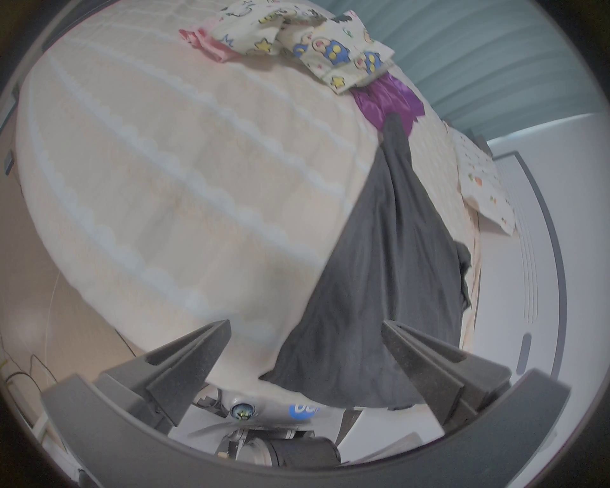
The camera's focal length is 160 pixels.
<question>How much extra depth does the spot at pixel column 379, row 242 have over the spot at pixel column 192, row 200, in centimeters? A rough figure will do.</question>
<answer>~8 cm</answer>
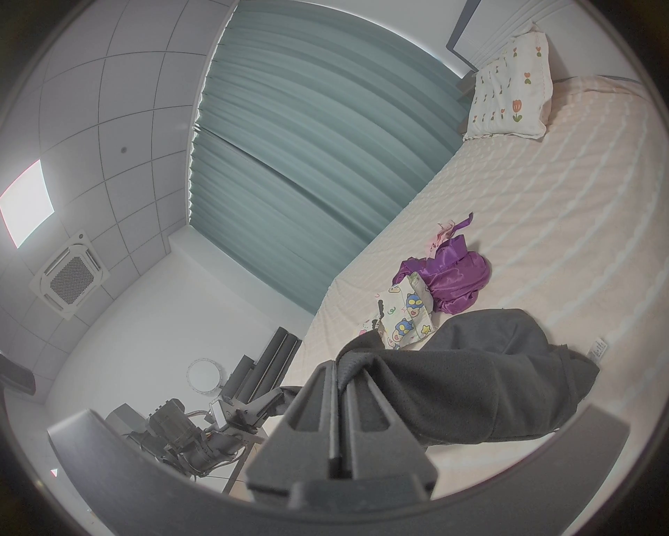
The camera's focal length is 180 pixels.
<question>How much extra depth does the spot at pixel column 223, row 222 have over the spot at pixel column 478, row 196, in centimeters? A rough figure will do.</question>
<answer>~186 cm</answer>
